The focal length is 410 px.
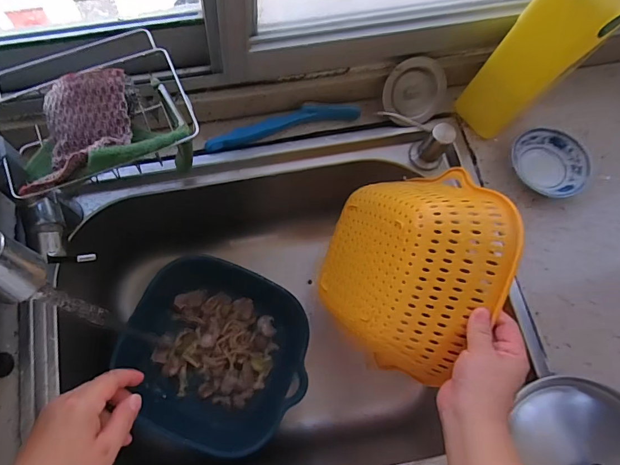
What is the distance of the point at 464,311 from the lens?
42.9cm

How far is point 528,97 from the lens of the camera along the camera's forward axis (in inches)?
20.08

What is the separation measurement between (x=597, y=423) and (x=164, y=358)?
1.837 feet

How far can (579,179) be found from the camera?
0.576m

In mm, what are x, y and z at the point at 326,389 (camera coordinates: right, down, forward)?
(25, 281, 735)

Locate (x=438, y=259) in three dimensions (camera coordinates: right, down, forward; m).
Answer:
(0.120, 0.027, 0.416)

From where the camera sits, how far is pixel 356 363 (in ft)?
2.339

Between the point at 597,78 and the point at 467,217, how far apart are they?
1.214 ft

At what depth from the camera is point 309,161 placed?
0.582 metres

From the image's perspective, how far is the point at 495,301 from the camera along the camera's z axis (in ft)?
1.396

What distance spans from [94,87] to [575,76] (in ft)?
2.081

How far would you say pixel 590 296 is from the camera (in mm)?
550

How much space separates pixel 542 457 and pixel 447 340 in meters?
0.179

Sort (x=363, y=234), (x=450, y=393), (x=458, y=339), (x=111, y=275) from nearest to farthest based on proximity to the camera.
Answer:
(x=450, y=393), (x=458, y=339), (x=363, y=234), (x=111, y=275)

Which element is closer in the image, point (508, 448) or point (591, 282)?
point (508, 448)

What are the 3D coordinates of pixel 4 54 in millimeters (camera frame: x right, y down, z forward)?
(-361, -209, 442)

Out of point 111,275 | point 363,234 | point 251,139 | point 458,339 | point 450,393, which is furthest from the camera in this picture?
point 111,275

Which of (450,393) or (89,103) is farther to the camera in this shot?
(450,393)

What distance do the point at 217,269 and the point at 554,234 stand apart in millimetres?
473

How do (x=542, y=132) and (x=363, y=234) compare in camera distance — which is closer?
(x=363, y=234)

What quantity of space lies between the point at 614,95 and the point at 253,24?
50.6 cm

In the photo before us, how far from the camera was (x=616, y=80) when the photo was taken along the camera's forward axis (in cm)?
62.4

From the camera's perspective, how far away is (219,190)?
68.4 cm
